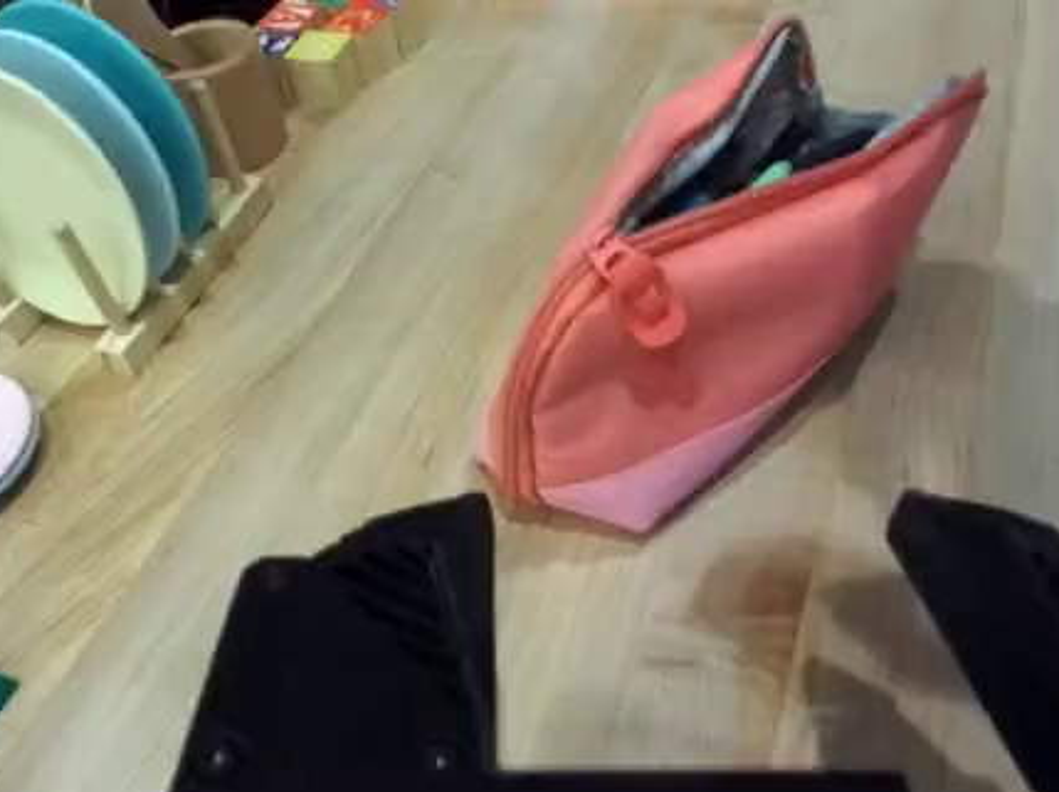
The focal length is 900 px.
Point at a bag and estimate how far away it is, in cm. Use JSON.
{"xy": [712, 297], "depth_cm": 28.4}
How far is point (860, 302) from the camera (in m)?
0.323
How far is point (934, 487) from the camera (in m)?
0.319
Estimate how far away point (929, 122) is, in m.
0.310
